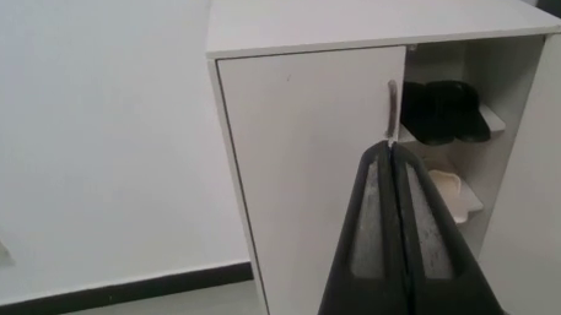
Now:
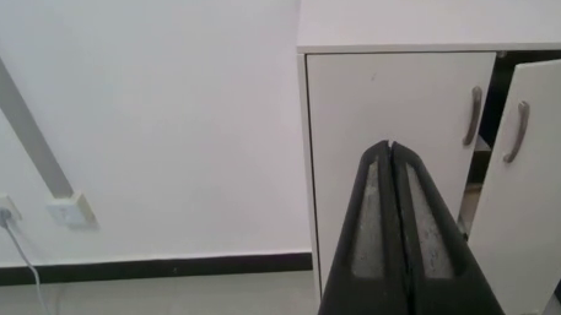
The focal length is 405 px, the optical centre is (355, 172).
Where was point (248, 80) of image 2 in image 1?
[167, 91]
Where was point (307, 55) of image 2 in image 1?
[218, 61]
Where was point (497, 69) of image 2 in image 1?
[409, 62]
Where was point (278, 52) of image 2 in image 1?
[195, 59]
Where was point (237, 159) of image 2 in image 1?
[165, 174]
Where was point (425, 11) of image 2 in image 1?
[337, 10]
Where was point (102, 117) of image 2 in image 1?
[4, 142]
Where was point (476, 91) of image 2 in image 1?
[392, 84]
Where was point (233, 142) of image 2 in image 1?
[159, 157]
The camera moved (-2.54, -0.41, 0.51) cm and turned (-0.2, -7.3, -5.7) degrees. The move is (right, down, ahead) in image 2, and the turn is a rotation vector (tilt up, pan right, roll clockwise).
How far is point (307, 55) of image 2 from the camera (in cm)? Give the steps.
Same point in image 1: (218, 61)
Lens distortion: small
Without the rotation = (218, 61) rotated by (0.2, 7.3, 5.7) degrees = (284, 53)
Shift in x = 284 - 307 = -23 px
Pixels from centre = 284 - 355 = -71 px
Depth = (focal length * move right - pixels from centre * move ahead) / shift = (405 * (-2.54) - (-71) * 0.51) / (-23) = (-1028.7 - (-36.21)) / (-23) = -992.49 / (-23) = 43.2 cm
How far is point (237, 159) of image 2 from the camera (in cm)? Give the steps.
Same point in image 1: (165, 174)
Lens distortion: small
Without the rotation = (165, 174) rotated by (0.2, 7.3, 5.7) degrees = (225, 157)
Shift in x = 225 - 237 = -12 px
Pixels from centre = 225 - 355 = -130 px
Depth = (focal length * move right - pixels from centre * move ahead) / shift = (405 * (-2.54) - (-130) * 0.51) / (-12) = (-1028.7 - (-66.3)) / (-12) = -962.4 / (-12) = 80.2 cm
